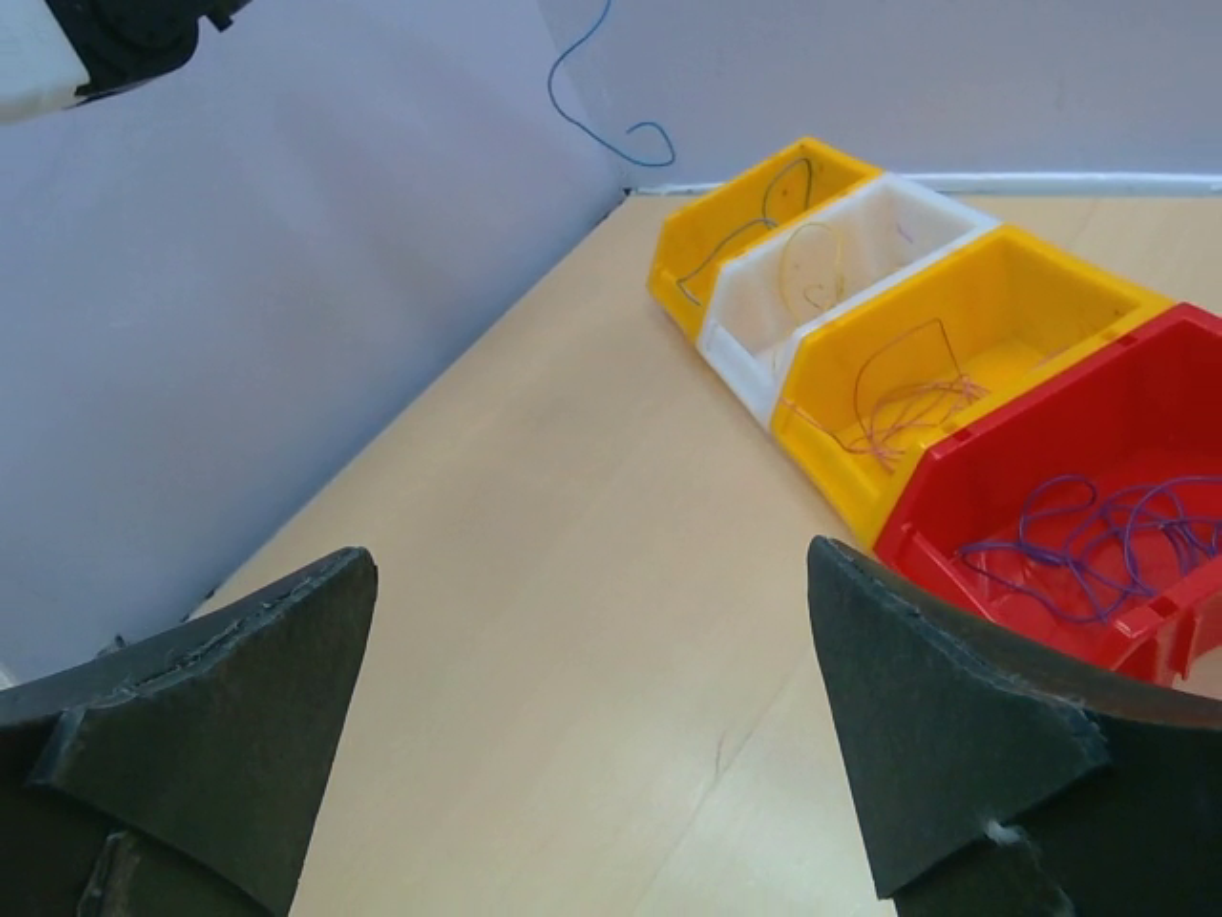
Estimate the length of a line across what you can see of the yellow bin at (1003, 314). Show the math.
True size: about 18.0 cm
Edges: (805, 469), (1068, 256)
Size in pixels = sqrt((1068 - 805)^2 + (469 - 256)^2) = 338 px
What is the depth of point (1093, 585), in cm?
35.4
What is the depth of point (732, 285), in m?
0.537
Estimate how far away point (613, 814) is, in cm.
37.7
